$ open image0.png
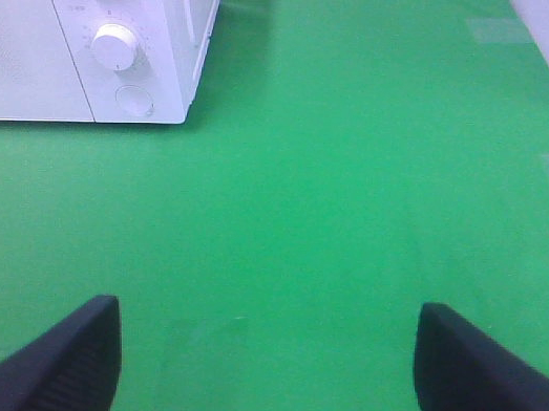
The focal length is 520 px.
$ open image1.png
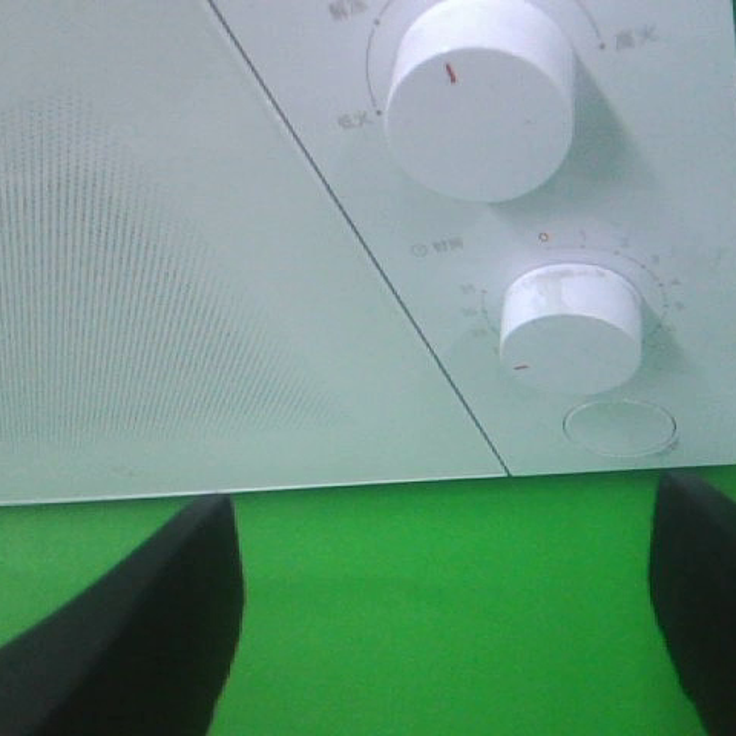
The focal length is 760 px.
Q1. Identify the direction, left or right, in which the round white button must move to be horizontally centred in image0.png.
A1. Right.

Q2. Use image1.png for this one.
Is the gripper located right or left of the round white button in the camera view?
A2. Left.

